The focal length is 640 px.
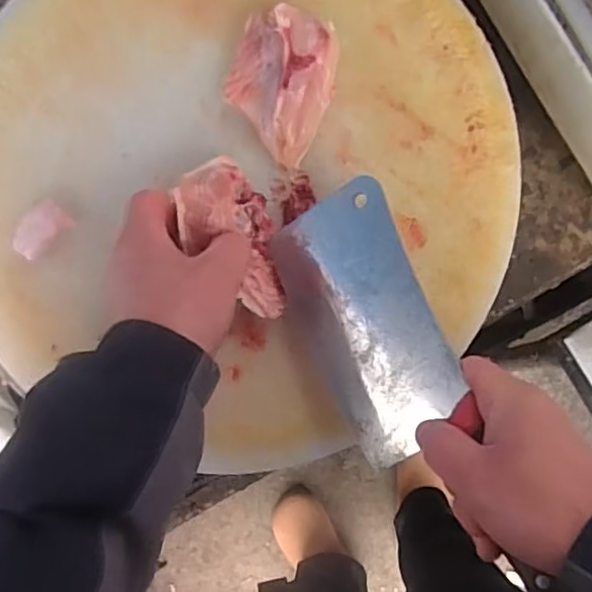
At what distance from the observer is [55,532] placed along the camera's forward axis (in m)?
0.305

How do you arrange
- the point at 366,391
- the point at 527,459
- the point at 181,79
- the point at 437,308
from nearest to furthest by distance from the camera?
the point at 527,459 < the point at 366,391 < the point at 437,308 < the point at 181,79

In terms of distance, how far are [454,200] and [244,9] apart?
0.211 metres

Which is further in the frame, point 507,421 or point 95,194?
point 95,194

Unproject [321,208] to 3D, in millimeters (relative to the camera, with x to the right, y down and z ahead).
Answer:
(18, -58, 439)

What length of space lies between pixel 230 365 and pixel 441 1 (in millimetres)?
297

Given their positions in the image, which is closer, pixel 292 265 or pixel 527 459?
pixel 527 459

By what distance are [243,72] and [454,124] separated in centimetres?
15.3

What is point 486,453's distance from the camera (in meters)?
0.313

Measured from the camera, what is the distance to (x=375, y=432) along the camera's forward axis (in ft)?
1.278

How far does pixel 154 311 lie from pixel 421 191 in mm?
210

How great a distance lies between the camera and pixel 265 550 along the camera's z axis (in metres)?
1.353

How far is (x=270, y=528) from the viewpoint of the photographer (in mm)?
1348

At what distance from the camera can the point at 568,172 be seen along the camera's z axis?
563 millimetres

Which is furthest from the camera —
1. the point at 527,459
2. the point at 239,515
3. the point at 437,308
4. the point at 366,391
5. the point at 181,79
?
the point at 239,515

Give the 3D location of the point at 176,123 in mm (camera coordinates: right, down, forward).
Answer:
(-89, -127, 495)

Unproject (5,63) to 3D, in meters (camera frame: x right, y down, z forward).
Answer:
(-0.216, -0.172, 0.503)

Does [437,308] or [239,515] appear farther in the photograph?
[239,515]

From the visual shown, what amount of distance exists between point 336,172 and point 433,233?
8.4 centimetres

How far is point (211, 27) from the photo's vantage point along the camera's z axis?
0.497 meters

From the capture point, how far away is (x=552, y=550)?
0.279 meters

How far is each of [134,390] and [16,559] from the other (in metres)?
0.097

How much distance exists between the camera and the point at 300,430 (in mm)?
441
